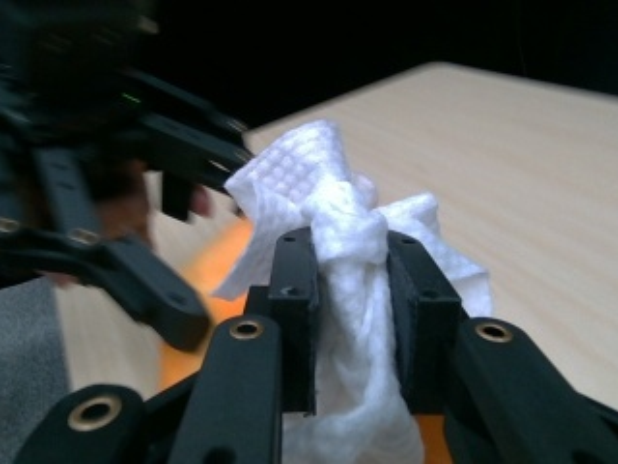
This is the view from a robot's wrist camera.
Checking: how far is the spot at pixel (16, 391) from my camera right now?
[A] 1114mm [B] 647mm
A

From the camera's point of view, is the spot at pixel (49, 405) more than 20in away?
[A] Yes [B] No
A

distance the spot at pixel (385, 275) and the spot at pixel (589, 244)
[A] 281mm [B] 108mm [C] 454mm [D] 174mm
A

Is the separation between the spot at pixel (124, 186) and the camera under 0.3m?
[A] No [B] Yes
B

